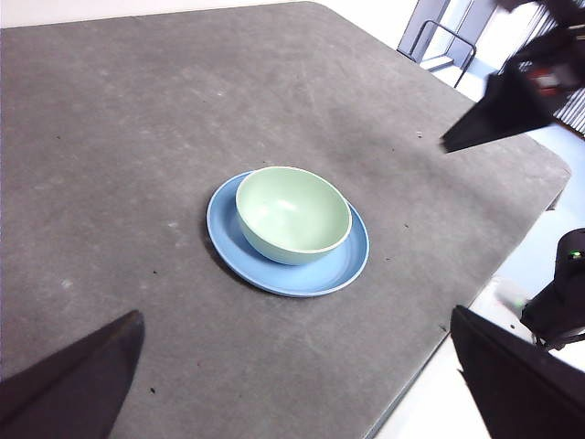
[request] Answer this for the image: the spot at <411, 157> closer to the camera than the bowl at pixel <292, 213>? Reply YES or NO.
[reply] NO
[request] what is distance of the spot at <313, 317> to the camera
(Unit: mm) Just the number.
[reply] 448
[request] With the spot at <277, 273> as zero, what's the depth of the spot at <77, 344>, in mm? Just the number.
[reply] -369
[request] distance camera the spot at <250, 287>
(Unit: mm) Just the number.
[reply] 452
